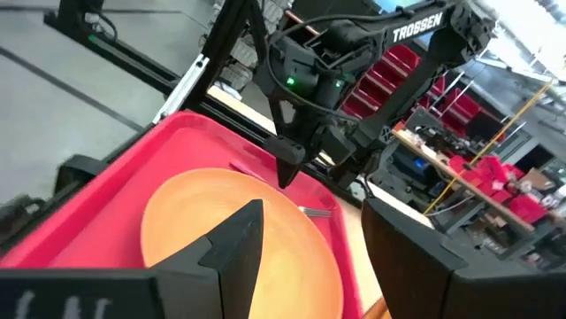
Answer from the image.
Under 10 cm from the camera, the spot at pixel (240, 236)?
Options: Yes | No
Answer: Yes
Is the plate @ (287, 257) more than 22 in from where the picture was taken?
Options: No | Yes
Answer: No
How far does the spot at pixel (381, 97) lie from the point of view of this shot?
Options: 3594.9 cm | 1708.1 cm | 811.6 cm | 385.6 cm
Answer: 385.6 cm
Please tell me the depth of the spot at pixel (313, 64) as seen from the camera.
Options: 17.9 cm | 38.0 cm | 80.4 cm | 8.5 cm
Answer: 38.0 cm
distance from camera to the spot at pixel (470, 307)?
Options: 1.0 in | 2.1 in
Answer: 2.1 in
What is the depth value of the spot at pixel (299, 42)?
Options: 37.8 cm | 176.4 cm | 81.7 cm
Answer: 37.8 cm
